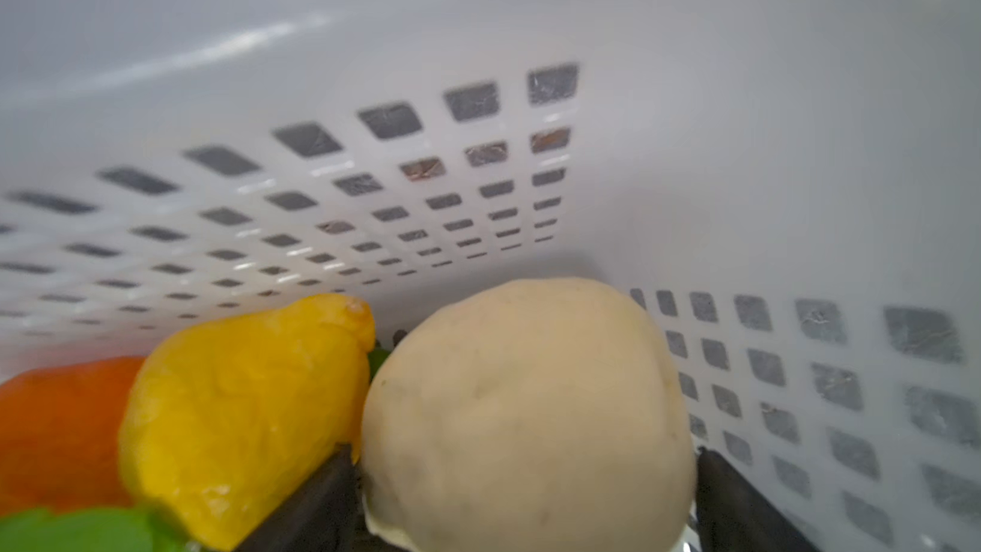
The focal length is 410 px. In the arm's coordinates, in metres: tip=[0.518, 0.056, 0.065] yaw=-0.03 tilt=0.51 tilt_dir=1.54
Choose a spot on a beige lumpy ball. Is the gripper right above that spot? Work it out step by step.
Beige lumpy ball: at (524, 489)
Going straight down, the gripper lands at: (519, 474)
Gap right in the image ≈ 0.001 m
Gap up in the image ≈ 0.007 m, after correcting for the viewing angle (in raw pixels, the point is below the landing spot)
Image right, in the arm's axes = (cos(yaw), sin(yaw)) = (cos(-0.03), sin(-0.03)) = (1.000, -0.030)
Image up, in the arm's axes = (-sin(yaw), cos(yaw)) = (0.030, 1.000)
Move = gap right × image right + gap up × image up = 0.001 × (1.000, -0.030) + 0.007 × (0.030, 1.000) = (0.001, 0.007) m
New position = tip + move = (0.518, 0.056) + (0.001, 0.007) = (0.519, 0.063) m
Distance to move = √(0.001² + 0.007²) = 0.007 m
Lined up (within 0.02 m)? 0.007 < 0.02, so yes
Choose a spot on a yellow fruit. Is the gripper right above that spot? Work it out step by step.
Yellow fruit: at (247, 396)
Going straight down, the gripper lands at: (519, 474)
Gap right in the image ≈ -0.058 m
Gap up in the image ≈ 0.019 m
Image right, in the arm's axes = (cos(yaw), sin(yaw)) = (cos(-0.03), sin(-0.03)) = (1.000, -0.030)
Image up, in the arm's axes = (-sin(yaw), cos(yaw)) = (0.030, 1.000)
Move = gap right × image right + gap up × image up = -0.058 × (1.000, -0.030) + 0.019 × (0.030, 1.000) = (-0.057, 0.021) m
New position = tip + move = (0.518, 0.056) + (-0.057, 0.021) = (0.461, 0.077) m
Distance to move = √((-0.057)² + 0.021²) = 0.061 m
Lined up (within 0.02 m)? 0.061 ≥ 0.02, so no
